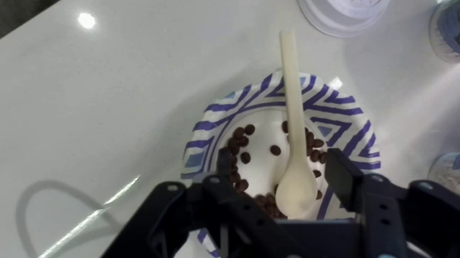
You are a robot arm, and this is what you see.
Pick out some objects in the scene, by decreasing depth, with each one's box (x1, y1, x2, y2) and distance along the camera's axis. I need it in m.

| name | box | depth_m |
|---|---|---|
| brown coffee bean | [313, 139, 325, 148] | 0.217 |
| brown coffee bean | [306, 132, 314, 147] | 0.216 |
| brown coffee bean | [270, 145, 281, 156] | 0.211 |
| white plastic spoon | [276, 30, 317, 218] | 0.208 |
| brown coffee bean | [244, 124, 255, 135] | 0.205 |
| brown coffee bean | [240, 152, 251, 164] | 0.204 |
| brown coffee bean | [238, 136, 249, 147] | 0.203 |
| brown coffee bean | [233, 127, 245, 139] | 0.203 |
| patterned paper plate | [181, 71, 381, 257] | 0.199 |

